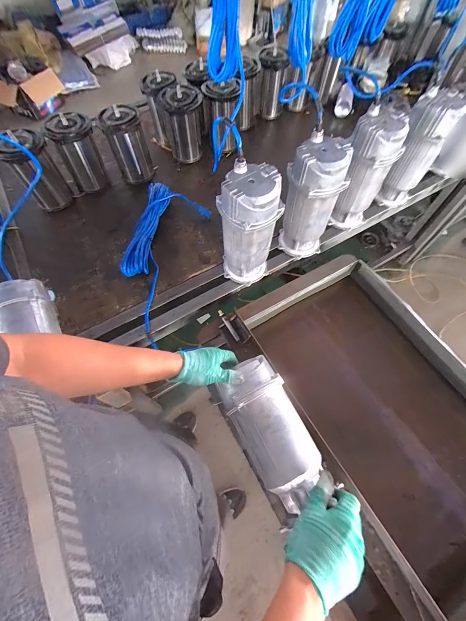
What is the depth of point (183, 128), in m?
0.921
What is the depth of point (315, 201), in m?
0.664
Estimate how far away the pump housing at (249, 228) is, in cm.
67.2
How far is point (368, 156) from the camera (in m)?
0.720
